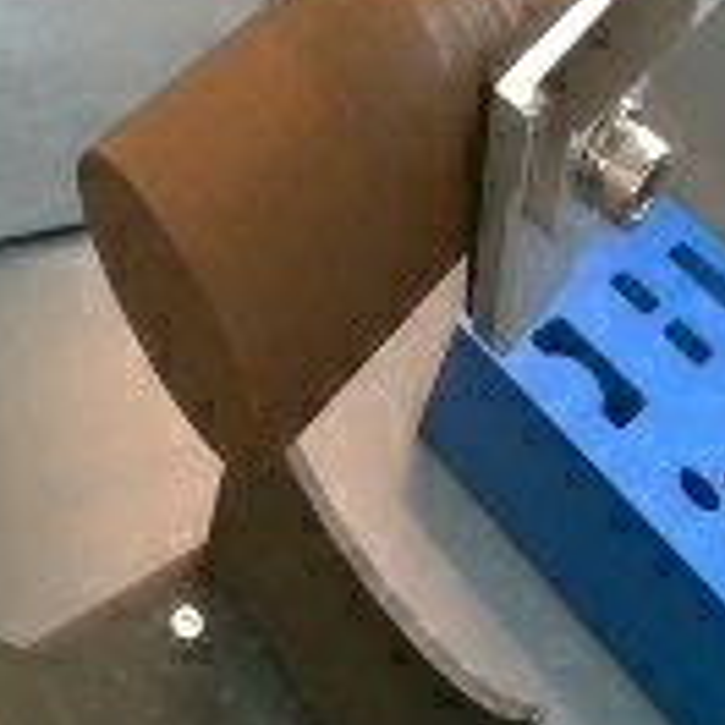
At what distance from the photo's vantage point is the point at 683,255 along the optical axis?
495 mm

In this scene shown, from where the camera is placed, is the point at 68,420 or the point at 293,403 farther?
the point at 68,420

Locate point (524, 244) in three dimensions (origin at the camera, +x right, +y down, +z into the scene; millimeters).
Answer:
(23, -13, 121)

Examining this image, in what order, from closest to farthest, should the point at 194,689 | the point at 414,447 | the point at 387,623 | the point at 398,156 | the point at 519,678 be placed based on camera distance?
1. the point at 398,156
2. the point at 387,623
3. the point at 194,689
4. the point at 519,678
5. the point at 414,447

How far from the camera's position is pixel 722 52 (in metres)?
0.578

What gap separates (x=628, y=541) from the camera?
1.098 ft

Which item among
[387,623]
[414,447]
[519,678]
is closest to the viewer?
[387,623]

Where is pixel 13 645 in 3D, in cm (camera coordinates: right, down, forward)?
(-10.4, 6.3, 25.7)

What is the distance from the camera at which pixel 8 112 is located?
0.378 m

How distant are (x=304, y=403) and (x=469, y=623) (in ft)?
0.779

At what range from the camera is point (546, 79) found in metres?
0.111

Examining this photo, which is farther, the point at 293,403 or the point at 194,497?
the point at 194,497

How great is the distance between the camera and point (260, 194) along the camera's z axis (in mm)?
107

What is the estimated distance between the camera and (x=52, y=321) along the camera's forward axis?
1.180ft

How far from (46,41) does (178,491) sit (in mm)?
178

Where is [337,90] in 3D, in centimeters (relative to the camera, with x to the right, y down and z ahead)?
(-0.3, -2.6, 11.1)

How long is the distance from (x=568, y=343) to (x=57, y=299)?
22.9 cm

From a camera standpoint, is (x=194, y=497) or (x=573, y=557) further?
(x=573, y=557)

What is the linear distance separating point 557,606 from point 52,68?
0.946 ft

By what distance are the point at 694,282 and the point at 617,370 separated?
11.2cm

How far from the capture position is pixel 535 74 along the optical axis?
111 millimetres

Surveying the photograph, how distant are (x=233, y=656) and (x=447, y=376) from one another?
141mm

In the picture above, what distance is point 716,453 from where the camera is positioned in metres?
0.370
